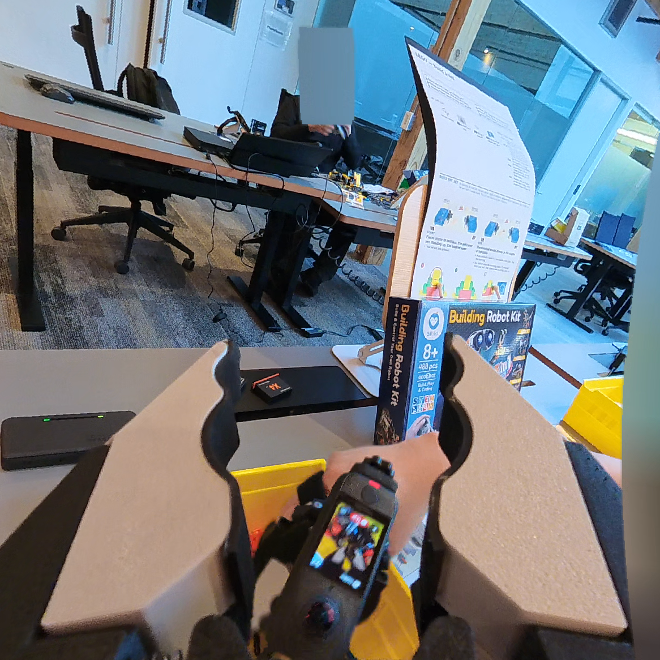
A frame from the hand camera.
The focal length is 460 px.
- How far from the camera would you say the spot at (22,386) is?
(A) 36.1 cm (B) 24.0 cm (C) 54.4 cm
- C
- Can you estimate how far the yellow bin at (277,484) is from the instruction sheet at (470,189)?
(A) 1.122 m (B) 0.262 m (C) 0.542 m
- C
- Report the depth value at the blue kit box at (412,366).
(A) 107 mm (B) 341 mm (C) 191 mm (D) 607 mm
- D
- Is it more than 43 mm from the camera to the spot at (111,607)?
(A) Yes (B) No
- A
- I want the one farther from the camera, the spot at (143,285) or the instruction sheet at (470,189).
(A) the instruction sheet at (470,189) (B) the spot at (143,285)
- B
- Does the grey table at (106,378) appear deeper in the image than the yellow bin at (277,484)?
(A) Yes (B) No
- A
